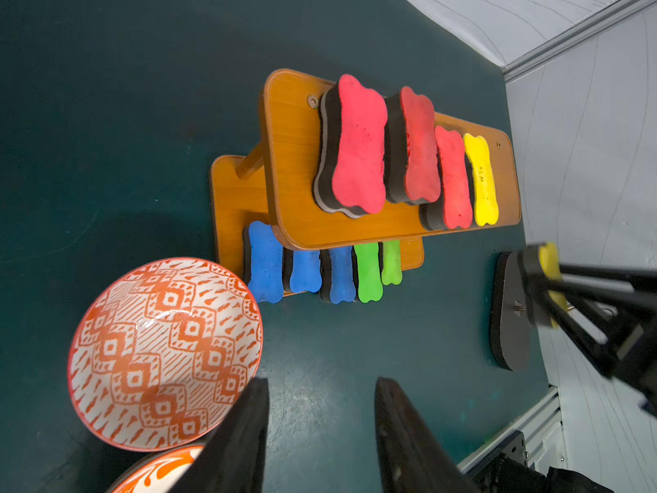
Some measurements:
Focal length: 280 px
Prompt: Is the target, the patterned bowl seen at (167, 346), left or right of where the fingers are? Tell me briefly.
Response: Hmm, left.

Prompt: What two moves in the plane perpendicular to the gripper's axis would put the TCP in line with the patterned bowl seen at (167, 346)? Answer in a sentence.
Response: It's 124 mm left and 83 mm down in the gripper's frame.

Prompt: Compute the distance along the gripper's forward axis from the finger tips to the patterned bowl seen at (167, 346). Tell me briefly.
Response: About 98 mm.

